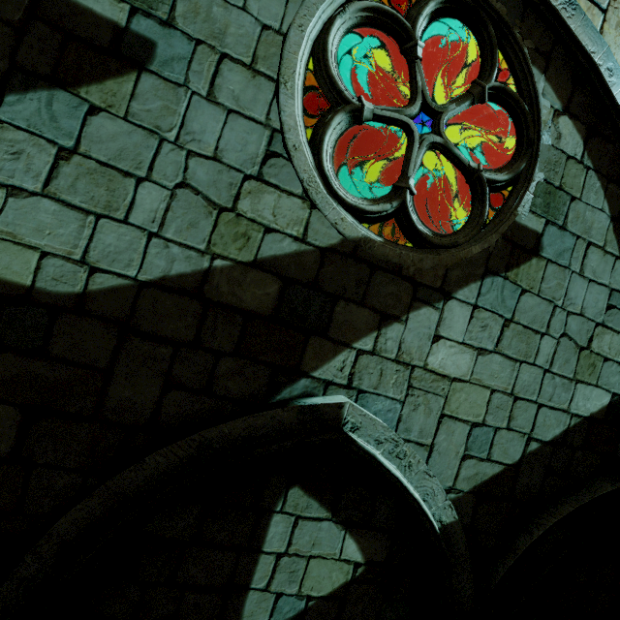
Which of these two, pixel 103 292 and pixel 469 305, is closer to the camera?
pixel 103 292

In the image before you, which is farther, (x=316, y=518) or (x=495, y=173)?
(x=495, y=173)

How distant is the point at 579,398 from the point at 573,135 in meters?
3.07

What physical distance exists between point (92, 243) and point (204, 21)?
6.54 feet

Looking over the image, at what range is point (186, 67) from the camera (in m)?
2.49

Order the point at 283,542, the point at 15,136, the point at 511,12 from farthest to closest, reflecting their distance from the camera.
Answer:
the point at 511,12 → the point at 283,542 → the point at 15,136

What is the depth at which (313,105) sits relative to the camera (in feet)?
28.5

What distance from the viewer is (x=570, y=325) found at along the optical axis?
3.64 m

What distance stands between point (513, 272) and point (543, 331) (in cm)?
80

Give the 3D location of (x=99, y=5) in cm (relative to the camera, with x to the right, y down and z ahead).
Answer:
(-157, -227, 231)

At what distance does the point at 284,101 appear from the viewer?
269 centimetres

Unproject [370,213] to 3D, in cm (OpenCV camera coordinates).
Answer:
(59, -94, 302)

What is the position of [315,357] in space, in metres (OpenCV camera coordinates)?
(0.05, 0.45, 2.89)

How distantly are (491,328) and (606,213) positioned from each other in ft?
6.86

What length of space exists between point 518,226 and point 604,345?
1935 mm

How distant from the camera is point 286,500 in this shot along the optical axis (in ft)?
9.04

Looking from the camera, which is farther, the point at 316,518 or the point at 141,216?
the point at 316,518

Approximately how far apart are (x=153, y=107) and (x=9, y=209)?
4.26 ft

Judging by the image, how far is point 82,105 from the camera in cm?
232

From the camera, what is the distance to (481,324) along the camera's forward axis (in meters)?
3.34

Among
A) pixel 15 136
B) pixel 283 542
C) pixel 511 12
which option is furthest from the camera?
pixel 511 12

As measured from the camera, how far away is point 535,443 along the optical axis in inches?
142

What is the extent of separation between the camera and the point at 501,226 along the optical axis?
3.34 m
